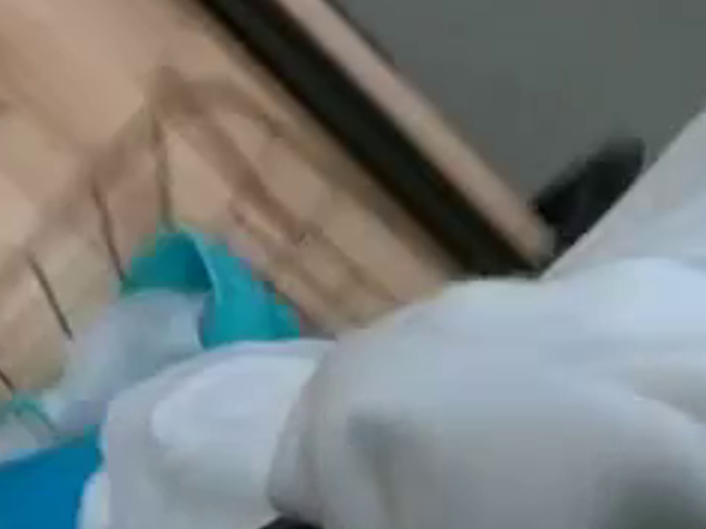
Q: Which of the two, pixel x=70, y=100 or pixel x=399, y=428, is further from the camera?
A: pixel x=70, y=100
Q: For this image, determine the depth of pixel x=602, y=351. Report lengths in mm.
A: 77
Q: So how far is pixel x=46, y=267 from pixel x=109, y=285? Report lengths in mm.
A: 27
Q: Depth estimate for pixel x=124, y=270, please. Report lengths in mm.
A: 410
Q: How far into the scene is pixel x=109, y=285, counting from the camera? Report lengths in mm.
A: 407
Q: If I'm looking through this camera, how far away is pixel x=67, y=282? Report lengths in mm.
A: 402
